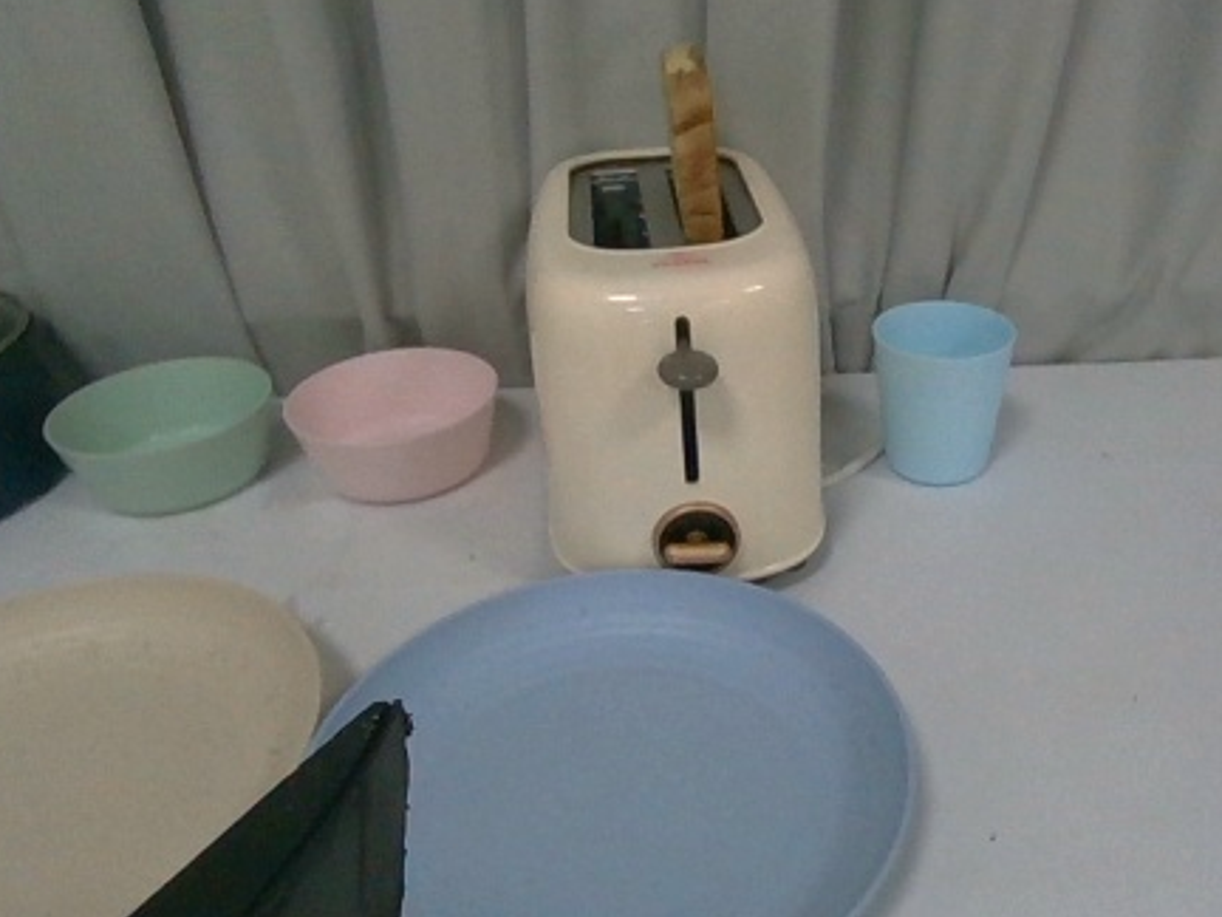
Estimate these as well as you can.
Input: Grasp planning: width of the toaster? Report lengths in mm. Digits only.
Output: 125
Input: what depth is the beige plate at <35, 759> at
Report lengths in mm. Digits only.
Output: 454
